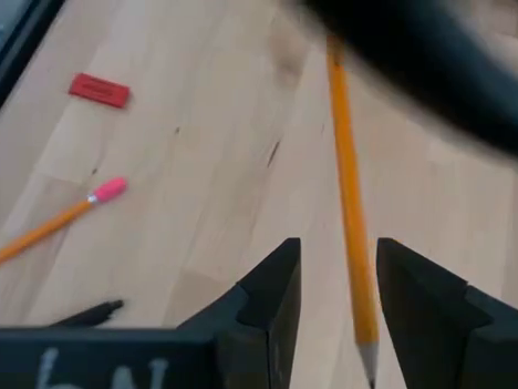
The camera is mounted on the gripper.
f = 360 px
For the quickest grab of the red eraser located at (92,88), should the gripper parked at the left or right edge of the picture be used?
left
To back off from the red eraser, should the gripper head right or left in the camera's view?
right
